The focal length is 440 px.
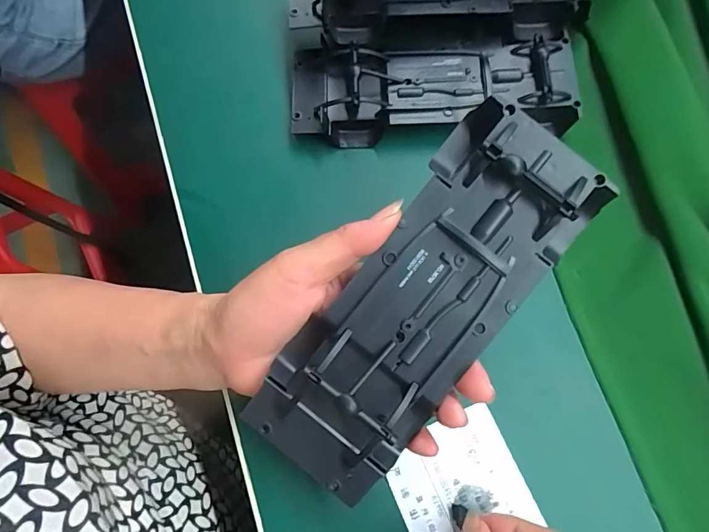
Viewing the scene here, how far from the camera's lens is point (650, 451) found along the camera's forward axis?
250 mm

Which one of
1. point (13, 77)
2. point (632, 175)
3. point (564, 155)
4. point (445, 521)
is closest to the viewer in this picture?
point (564, 155)

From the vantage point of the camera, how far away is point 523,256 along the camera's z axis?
0.202 meters

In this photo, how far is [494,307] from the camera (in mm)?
202

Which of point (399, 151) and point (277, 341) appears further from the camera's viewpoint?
point (399, 151)

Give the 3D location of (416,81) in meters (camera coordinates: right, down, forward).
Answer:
(0.044, -0.128, 0.307)

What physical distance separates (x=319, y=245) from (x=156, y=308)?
10.7 cm

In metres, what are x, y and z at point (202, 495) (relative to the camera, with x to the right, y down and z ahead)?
(-0.114, 0.172, 0.330)

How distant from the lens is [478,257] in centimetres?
20.3

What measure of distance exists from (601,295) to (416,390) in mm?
153

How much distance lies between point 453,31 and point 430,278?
0.661 feet

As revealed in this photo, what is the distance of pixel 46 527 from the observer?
0.652 ft

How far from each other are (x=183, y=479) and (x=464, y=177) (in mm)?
297

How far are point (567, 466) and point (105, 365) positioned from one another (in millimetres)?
267

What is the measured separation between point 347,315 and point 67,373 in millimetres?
182

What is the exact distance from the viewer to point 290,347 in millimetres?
225

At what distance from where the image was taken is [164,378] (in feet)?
0.831

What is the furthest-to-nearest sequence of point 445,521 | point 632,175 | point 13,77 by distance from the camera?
1. point 13,77
2. point 632,175
3. point 445,521

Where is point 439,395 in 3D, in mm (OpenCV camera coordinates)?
(40, 60, 206)

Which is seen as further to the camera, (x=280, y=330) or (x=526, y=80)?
(x=526, y=80)

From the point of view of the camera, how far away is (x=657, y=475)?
0.245m

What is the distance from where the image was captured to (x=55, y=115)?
831 mm
